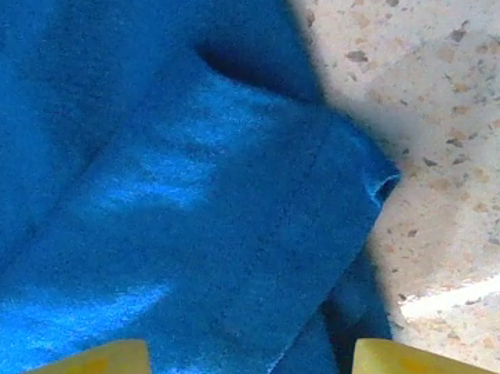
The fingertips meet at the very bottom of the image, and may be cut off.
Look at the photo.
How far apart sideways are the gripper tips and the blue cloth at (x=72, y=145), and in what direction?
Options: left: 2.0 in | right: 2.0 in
left: 2.0 in
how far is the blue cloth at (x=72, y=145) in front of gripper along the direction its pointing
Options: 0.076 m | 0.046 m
0.076 m
